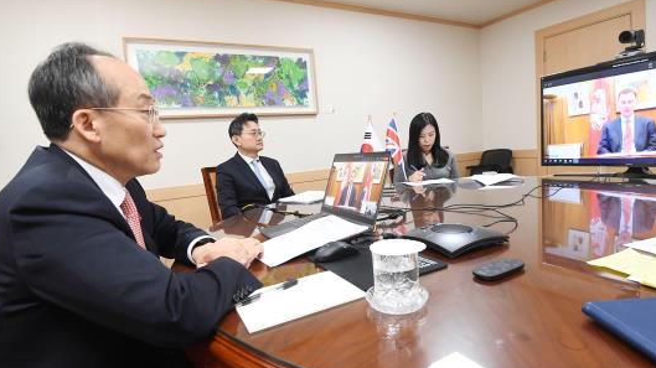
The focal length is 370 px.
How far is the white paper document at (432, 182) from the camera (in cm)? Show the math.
Opposite edges: (403, 183), (455, 180)
Physical size ≈ 35.2 cm
Size in pixels = √((455 − 403)² + (183 − 180)²) = 52 px
Distance from the camera = focal length × physical size ÷ size in pixels = 370 × 35.2 ÷ 52 = 250.5 cm
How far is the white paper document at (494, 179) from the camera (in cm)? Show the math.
Opposite edges: (473, 181), (519, 176)
Physical size ≈ 29.9 cm
Size in pixels = √((519 − 473)² + (181 − 176)²) = 46 px
Distance from the camera = focal length × physical size ÷ size in pixels = 370 × 29.9 ÷ 46 = 240.5 cm
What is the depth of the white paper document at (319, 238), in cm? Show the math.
Opposite edges: (264, 264), (366, 225)
Physical size ≈ 31.6 cm
Size in pixels = √((366 − 264)² + (264 − 225)²) = 109 px
Distance from the camera = focal length × physical size ÷ size in pixels = 370 × 31.6 ÷ 109 = 107.3 cm
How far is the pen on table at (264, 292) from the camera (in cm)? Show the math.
Opposite edges: (237, 303), (298, 280)
Physical size ≈ 13.3 cm
Size in pixels = √((298 − 237)² + (303 − 280)²) = 65 px
Distance from the camera = focal length × physical size ÷ size in pixels = 370 × 13.3 ÷ 65 = 75.7 cm
